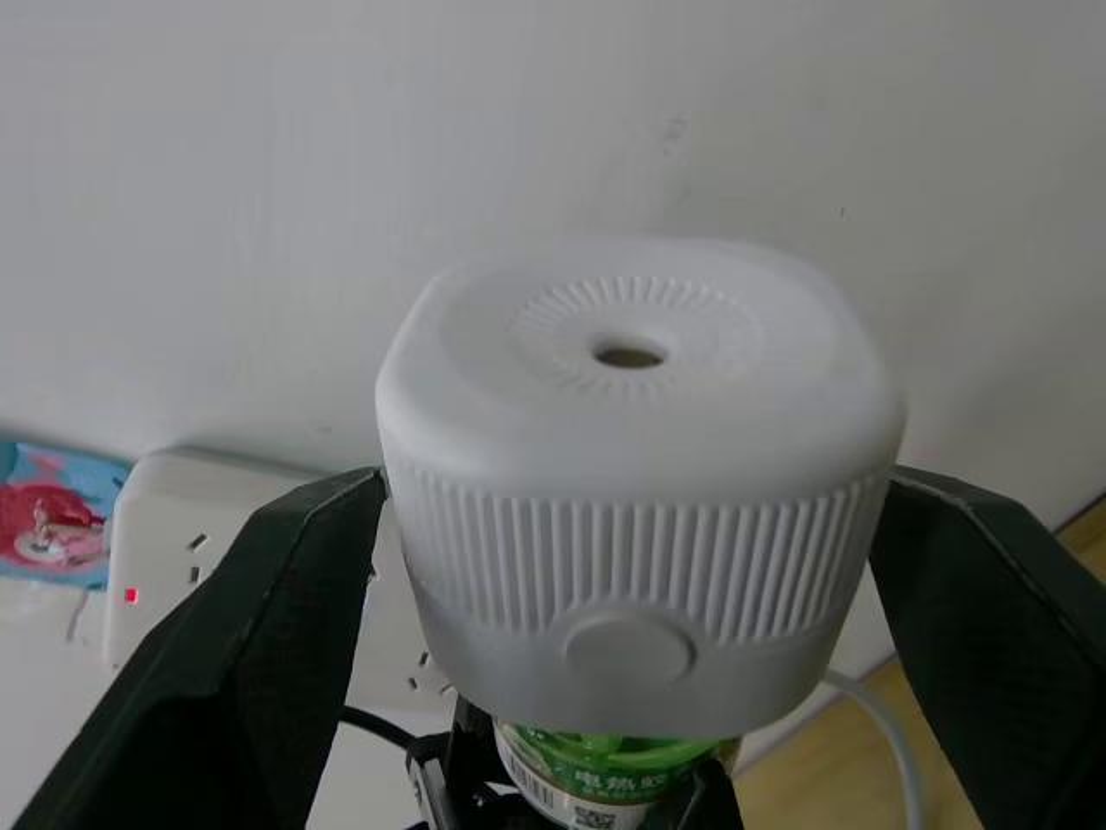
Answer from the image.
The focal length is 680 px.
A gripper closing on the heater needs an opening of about 2.1 inches.
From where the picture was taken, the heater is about 2.4 inches away.
